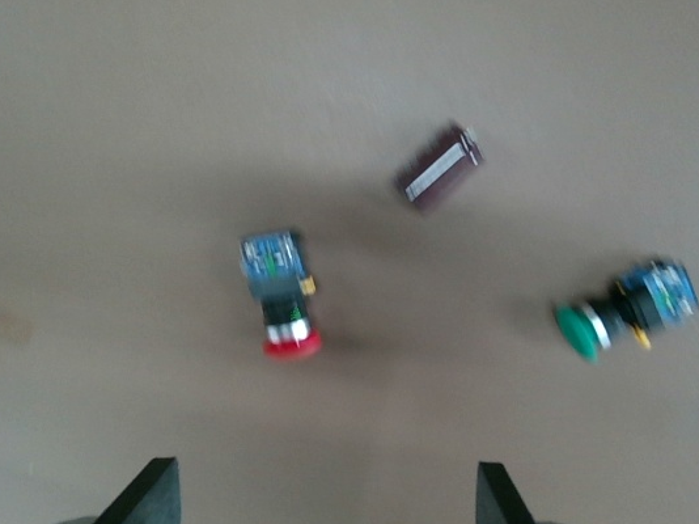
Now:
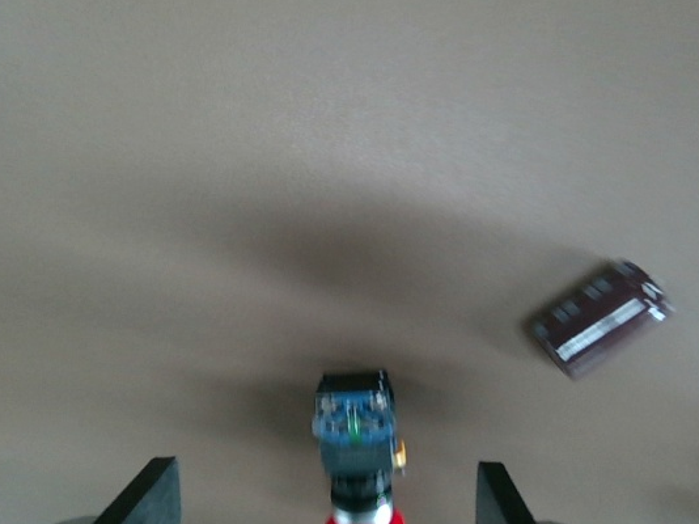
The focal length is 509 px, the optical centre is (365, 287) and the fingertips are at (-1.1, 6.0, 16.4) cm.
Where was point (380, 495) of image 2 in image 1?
[295, 313]
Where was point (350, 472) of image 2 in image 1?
[271, 299]
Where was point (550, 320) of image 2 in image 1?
[402, 174]
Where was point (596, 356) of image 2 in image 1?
[437, 197]
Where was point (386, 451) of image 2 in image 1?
[295, 278]
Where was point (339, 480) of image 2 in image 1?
[266, 307]
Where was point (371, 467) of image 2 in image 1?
[286, 292]
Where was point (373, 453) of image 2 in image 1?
[286, 281]
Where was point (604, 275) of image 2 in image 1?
[438, 136]
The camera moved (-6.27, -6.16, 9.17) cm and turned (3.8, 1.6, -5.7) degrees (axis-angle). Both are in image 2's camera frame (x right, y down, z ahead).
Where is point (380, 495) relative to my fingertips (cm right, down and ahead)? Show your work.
Match in image 1: (295, 313)
Lens distortion: small
Without the rotation = (295, 313) rotated by (-3.8, -1.6, 5.7) degrees = (276, 339)
Parallax in y = 339 - 495 = -156 px
Pixels from centre = 339 - 287 = 52 px
Depth = (focal length * move down - pixels from centre * move ahead) / parallax = (509 * (-6.16) - 52 * 9.17) / (-156) = (-3135.44 - 476.84) / (-156) = -3612.28 / (-156) = 23.2 cm
Right of the camera = (x - centre x) * depth / focal length = (380 - 365) * 23.2 / 509 = 0.7 cm
Down from the camera = (y - centre y) * depth / focal length = (495 - 287) * 23.2 / 509 = 9.5 cm
Offset = (right, down, depth) - fingertips = (0.7, 9.5, 23.2) - (-1.1, 6.0, 16.4) = (1.8, 3.5, 6.8) cm
Between the fingers? no
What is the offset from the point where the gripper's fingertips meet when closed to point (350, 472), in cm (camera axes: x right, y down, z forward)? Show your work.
Match in image 1: (271, 299)
Lens distortion: small
Without the rotation = (271, 299) rotated by (-3.8, -1.6, 5.7) degrees = (253, 323)
Parallax in y = 323 - 472 = -149 px
Pixels from centre = 323 - 287 = 36 px
Depth = (focal length * move down - pixels from centre * move ahead) / parallax = (509 * (-6.16) - 36 * 9.17) / (-149) = (-3135.44 - 330.12) / (-149) = -3465.56 / (-149) = 23.3 cm
Right of the camera = (x - centre x) * depth / focal length = (350 - 365) * 23.3 / 509 = -0.7 cm
Down from the camera = (y - centre y) * depth / focal length = (472 - 287) * 23.3 / 509 = 8.5 cm
Offset = (right, down, depth) - fingertips = (-0.7, 8.5, 23.3) - (-1.1, 6.0, 16.4) = (0.4, 2.5, 6.9) cm
Between the fingers? no
